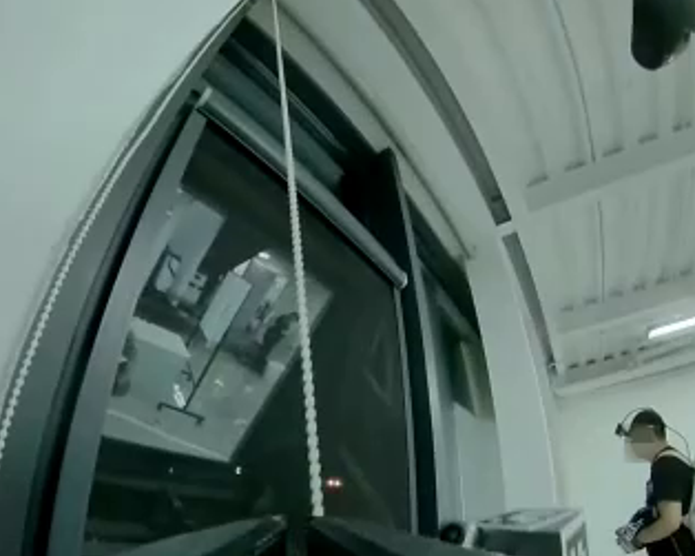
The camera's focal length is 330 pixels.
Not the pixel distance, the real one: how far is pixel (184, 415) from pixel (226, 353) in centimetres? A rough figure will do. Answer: about 10 centimeters
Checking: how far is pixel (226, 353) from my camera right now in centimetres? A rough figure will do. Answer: about 41 centimeters
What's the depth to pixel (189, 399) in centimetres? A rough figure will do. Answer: about 34 centimeters
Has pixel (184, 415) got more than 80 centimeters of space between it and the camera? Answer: no
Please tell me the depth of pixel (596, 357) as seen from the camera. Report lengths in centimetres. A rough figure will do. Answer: about 337 centimeters
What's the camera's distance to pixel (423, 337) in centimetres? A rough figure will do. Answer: about 81 centimeters
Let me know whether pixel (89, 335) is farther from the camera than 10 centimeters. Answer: yes
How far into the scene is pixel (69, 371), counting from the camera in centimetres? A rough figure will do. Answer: about 24 centimeters
